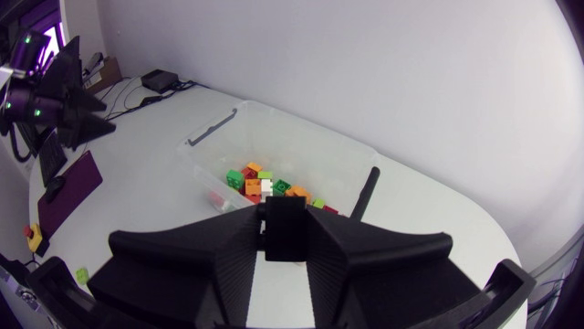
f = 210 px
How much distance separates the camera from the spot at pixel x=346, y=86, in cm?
~52.0 cm

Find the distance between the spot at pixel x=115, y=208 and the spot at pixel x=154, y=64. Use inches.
~38.8 in

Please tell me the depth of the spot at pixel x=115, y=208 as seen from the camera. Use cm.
~38.7 cm

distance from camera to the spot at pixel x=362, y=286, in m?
~0.038 m

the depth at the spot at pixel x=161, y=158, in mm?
~521 mm

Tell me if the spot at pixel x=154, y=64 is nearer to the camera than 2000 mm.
yes

